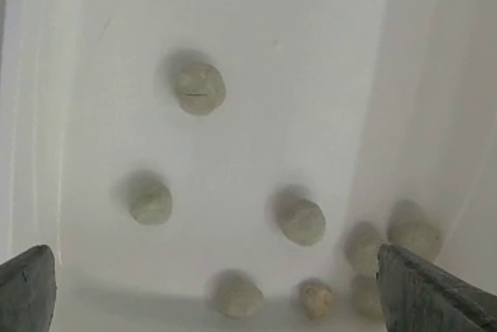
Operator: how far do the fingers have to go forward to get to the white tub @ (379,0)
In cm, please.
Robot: 27.6 cm
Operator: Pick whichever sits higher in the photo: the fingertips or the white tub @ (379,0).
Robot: the white tub @ (379,0)
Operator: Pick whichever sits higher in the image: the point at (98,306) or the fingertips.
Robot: the fingertips
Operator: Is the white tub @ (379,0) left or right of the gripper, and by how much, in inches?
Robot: 4.6 in right
